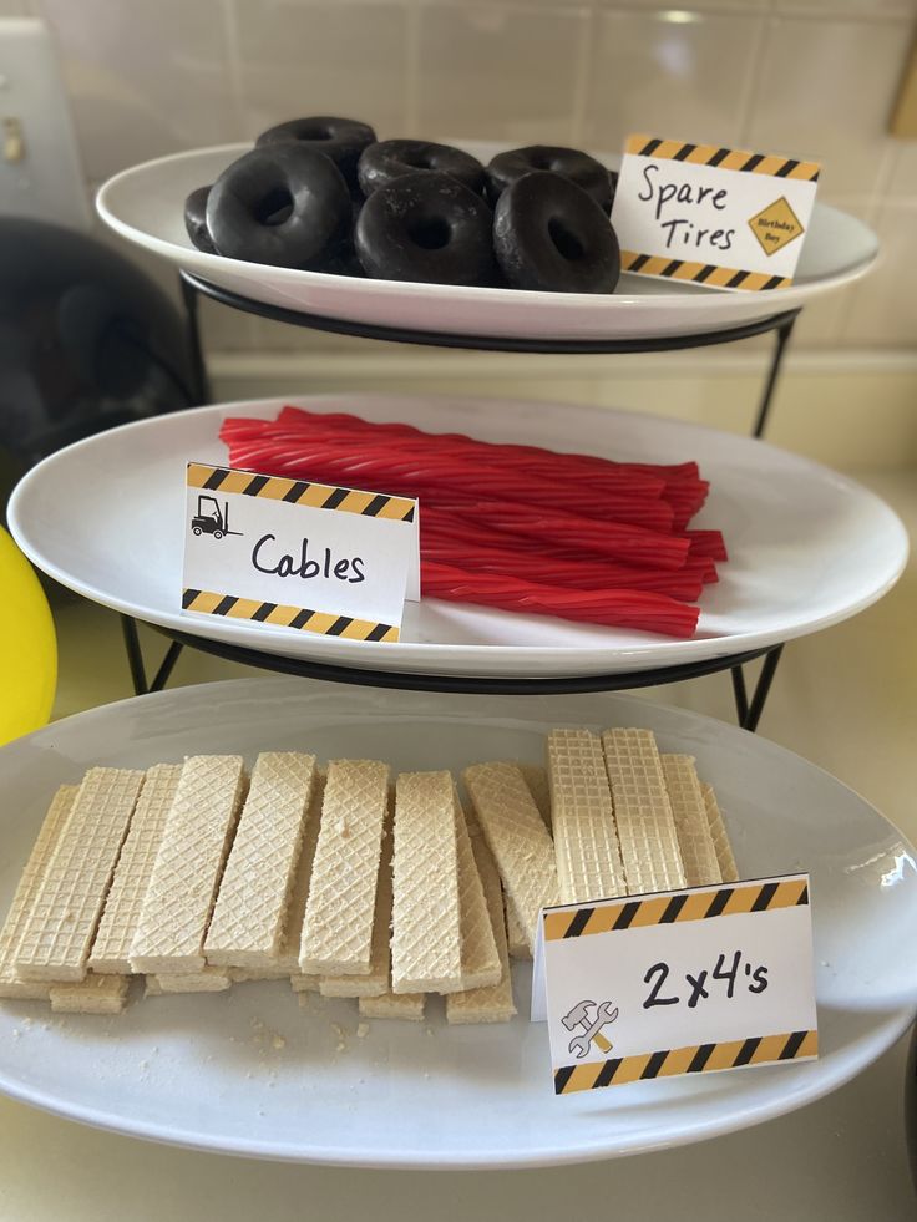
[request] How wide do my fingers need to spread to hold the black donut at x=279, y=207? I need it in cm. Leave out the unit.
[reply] 5.5
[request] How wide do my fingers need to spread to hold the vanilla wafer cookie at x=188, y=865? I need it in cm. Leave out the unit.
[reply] 2.4
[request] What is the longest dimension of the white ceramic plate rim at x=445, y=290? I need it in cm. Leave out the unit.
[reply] 28.6
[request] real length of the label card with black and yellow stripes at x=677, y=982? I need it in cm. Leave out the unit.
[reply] 9.3
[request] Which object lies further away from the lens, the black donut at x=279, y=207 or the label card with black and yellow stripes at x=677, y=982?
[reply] black donut
